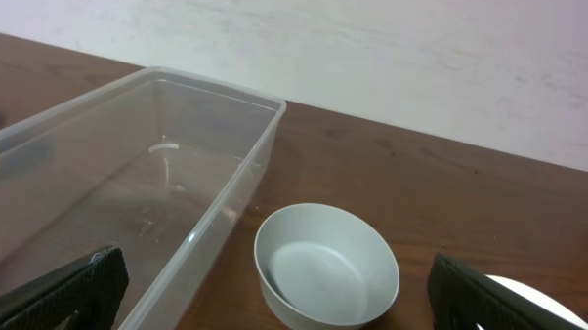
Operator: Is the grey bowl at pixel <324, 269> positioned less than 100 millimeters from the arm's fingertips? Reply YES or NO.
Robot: NO
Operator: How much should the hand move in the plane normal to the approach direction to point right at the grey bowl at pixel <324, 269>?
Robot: 49 millimeters to the right and 150 millimeters down
